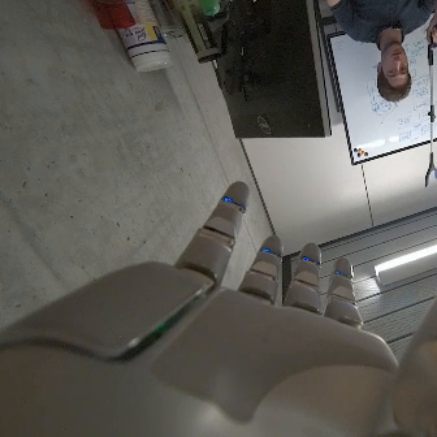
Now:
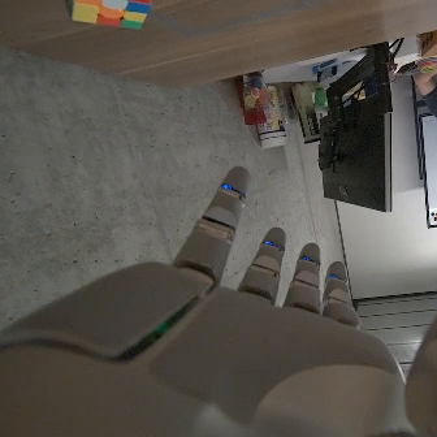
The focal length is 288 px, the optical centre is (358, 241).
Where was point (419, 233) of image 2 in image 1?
[343, 172]
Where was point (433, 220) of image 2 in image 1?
[357, 156]
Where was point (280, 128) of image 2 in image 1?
[158, 38]
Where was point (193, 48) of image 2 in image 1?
out of view
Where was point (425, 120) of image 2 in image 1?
[335, 41]
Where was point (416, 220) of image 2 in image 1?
[339, 158]
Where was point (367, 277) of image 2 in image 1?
[292, 226]
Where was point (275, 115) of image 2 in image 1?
[146, 17]
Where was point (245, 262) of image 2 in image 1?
[152, 226]
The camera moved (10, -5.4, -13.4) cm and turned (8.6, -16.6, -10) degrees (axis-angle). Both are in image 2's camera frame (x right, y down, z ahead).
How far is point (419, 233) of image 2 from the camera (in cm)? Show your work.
Match in image 1: (343, 172)
Lens distortion: small, but non-square pixels can throw off triangulation
Depth by eye ≈ 258.8 cm
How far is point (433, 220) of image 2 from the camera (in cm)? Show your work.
Match in image 1: (357, 156)
Lens distortion: small, but non-square pixels can throw off triangulation
Depth by eye ≈ 227.3 cm
